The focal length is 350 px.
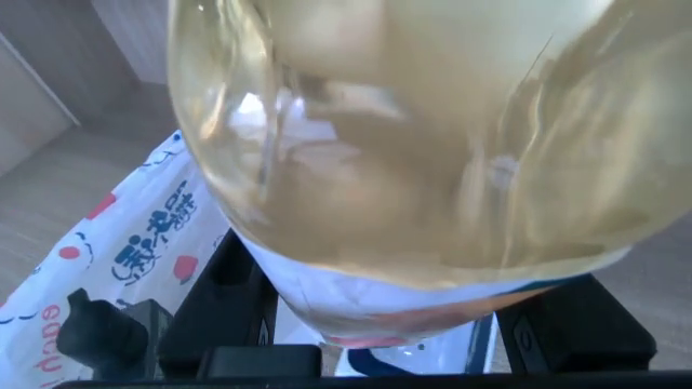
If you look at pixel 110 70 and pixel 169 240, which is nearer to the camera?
pixel 169 240

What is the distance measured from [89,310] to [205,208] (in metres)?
0.172

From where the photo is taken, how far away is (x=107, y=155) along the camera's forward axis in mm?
567

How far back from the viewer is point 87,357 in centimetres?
19.5

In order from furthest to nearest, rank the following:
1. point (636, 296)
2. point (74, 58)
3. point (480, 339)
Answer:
point (74, 58), point (636, 296), point (480, 339)

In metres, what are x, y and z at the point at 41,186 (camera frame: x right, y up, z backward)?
(-0.455, 0.011, -0.523)

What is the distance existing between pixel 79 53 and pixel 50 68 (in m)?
0.050

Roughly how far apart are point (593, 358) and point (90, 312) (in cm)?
23.4

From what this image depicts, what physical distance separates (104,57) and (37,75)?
10.2 centimetres

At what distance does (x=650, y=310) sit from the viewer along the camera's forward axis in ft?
0.946

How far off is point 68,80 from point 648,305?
804mm

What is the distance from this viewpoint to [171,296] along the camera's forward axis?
0.338m

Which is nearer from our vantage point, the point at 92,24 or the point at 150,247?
the point at 150,247

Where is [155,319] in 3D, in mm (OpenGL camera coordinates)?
(-126, -83, -231)

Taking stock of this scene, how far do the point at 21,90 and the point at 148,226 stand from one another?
0.426 meters

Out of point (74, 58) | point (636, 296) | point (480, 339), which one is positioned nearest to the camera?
point (480, 339)

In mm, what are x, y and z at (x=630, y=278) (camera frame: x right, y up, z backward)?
(252, -75, -309)

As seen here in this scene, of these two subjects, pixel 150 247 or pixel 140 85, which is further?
pixel 140 85

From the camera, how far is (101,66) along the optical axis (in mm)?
604

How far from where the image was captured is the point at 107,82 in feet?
2.028

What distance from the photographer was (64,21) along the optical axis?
0.545 meters

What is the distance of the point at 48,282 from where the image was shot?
0.788ft

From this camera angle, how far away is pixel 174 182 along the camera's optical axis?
12.45 inches
